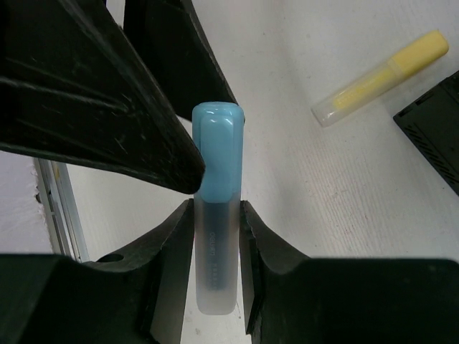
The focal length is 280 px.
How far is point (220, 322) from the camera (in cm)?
28.2
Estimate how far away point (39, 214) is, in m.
0.337
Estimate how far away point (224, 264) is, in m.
0.148
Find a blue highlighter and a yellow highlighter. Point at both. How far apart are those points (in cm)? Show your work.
Blue highlighter: at (217, 121), depth ≈ 12.2 cm
Yellow highlighter: at (431, 46), depth ≈ 23.1 cm
Difference across the image ≈ 19.2 cm
Depth difference = 23.1 - 12.2 = 10.9 cm
Straight-line distance = sqrt(difference across the image^2 + depth difference^2) = sqrt(19.2^2 + 10.9^2) = 22.1 cm
